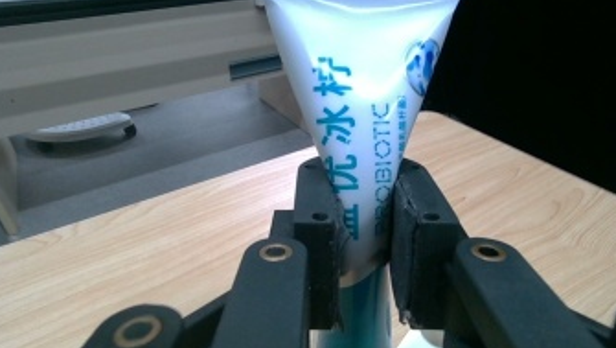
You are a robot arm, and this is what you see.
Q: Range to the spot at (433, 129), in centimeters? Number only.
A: 54.9
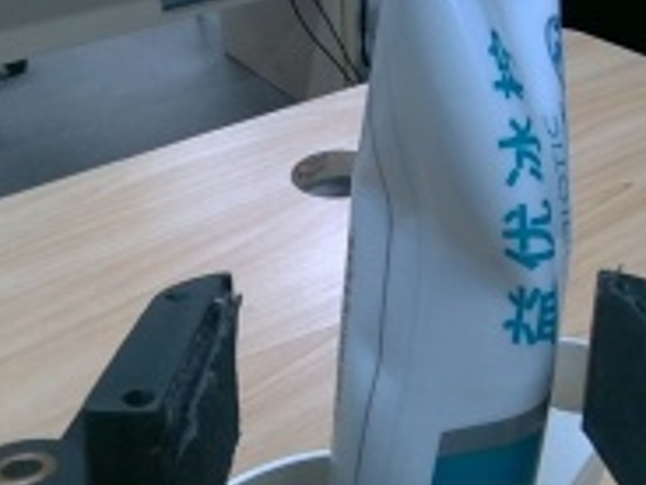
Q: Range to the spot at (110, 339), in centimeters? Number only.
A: 31.1
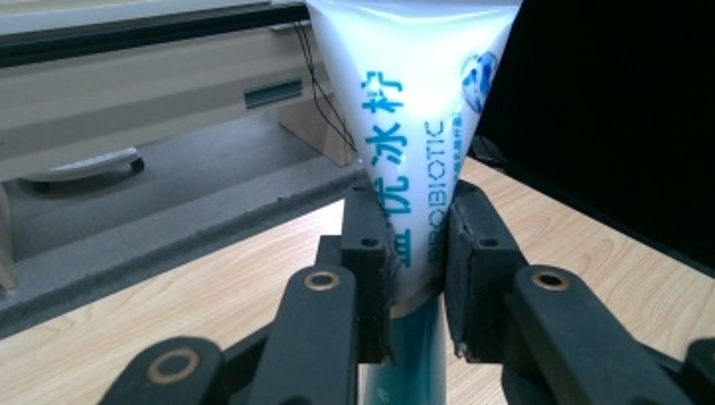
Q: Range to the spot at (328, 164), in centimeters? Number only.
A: 186.8
